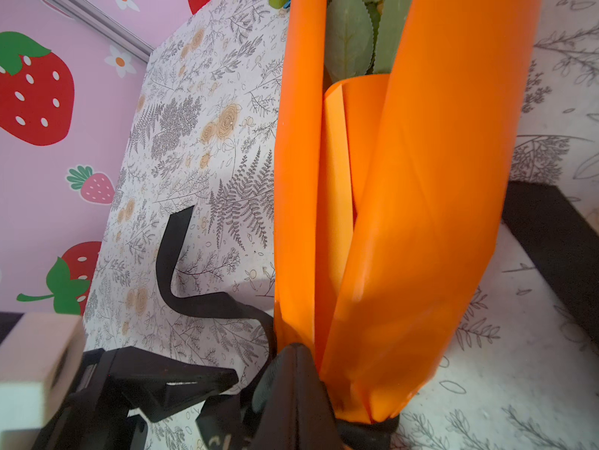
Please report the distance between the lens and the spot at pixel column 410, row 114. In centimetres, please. The spot at pixel column 410, row 114 sits 9.1 centimetres from the camera.
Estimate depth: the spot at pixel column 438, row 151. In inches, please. The spot at pixel column 438, row 151 appears at a camera distance of 3.6 inches.
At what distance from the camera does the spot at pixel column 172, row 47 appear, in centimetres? Seen from the camera, the spot at pixel column 172, row 47 lies at a depth of 49.4 centimetres.
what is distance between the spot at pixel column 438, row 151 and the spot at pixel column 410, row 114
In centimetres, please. The straight-line distance between the spot at pixel column 438, row 151 and the spot at pixel column 410, row 114 is 1.6 centimetres.
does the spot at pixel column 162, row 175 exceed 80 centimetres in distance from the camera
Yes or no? No
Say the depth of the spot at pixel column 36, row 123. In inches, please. Looking through the camera, the spot at pixel column 36, row 123 is about 19.1 inches away.
